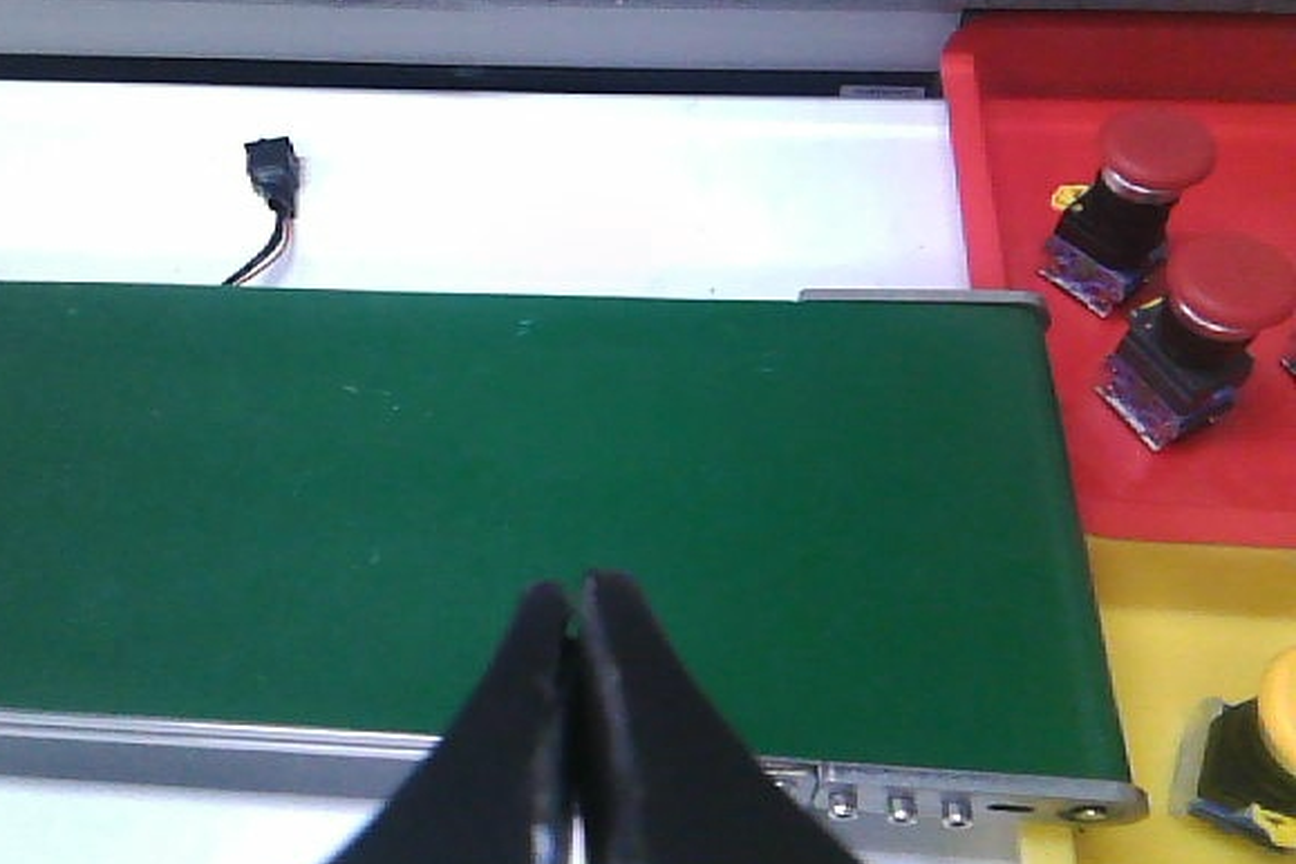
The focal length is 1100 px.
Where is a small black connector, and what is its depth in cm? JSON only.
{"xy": [274, 166], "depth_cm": 49.1}
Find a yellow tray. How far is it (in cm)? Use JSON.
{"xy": [1198, 618], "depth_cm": 36.0}
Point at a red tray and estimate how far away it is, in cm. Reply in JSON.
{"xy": [1035, 81], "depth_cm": 49.0}
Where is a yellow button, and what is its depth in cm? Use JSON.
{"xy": [1279, 681], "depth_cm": 27.7}
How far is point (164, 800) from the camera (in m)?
0.352
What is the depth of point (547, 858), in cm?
6.8
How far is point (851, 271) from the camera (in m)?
0.454
